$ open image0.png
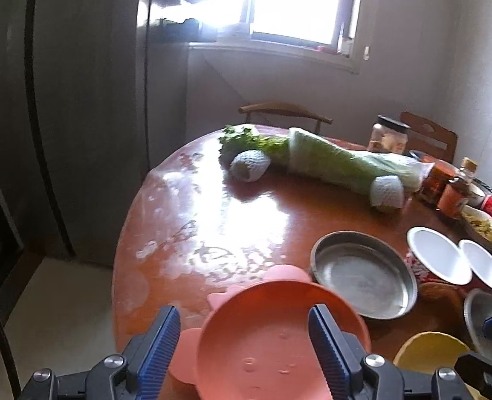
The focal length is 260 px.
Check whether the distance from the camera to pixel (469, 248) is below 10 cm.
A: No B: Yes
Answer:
A
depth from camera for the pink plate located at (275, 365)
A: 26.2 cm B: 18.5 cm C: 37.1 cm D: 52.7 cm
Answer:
B
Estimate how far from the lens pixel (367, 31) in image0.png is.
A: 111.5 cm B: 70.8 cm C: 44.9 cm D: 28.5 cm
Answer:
A
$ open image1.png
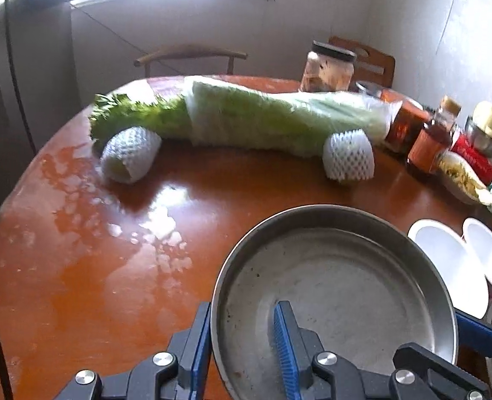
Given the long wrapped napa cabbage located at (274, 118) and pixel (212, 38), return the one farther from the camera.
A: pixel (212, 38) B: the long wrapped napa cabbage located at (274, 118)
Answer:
A
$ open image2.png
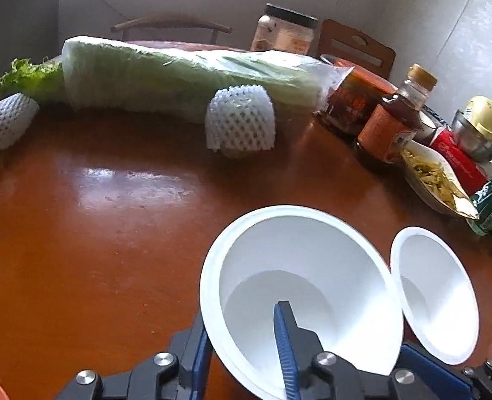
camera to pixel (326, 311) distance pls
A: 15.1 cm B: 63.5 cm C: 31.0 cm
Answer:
A
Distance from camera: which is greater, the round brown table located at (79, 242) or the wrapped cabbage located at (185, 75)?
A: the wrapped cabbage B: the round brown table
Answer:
A
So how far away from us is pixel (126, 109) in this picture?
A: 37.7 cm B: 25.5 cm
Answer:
B
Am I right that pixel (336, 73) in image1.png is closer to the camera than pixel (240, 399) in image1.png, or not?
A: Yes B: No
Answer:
B
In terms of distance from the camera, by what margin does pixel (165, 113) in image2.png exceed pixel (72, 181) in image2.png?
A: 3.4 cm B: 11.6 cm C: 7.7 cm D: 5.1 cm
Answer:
C
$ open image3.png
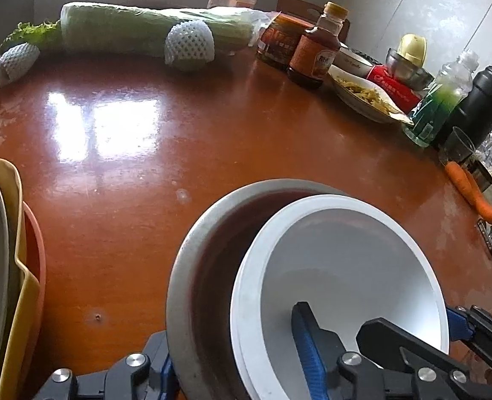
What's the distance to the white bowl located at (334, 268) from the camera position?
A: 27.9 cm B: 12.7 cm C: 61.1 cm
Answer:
B
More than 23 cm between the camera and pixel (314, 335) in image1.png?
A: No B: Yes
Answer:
A
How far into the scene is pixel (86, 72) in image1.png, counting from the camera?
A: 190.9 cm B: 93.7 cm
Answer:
B
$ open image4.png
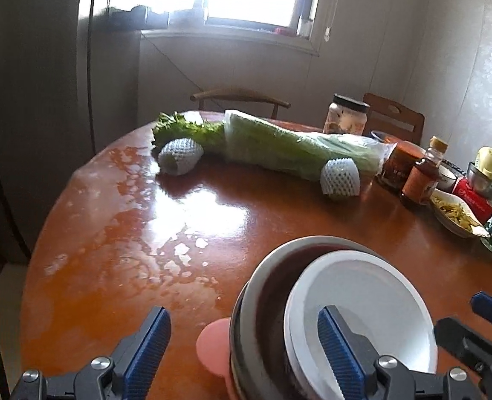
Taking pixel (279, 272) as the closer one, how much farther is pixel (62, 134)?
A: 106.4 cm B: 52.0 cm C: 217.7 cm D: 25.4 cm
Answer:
B
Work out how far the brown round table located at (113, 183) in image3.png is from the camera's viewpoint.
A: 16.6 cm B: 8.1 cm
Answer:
A
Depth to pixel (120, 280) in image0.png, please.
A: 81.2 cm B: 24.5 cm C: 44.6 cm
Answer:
B
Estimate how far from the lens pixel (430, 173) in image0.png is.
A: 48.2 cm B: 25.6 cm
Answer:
A
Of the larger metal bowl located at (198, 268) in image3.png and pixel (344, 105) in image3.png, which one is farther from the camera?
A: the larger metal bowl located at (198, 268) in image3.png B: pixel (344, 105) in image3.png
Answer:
B
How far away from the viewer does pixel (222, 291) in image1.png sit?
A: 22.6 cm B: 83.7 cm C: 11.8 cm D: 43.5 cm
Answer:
C
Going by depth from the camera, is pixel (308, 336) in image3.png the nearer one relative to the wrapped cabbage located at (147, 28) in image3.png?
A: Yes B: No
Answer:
A
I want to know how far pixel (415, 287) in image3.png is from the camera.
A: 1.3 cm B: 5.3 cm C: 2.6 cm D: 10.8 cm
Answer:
D
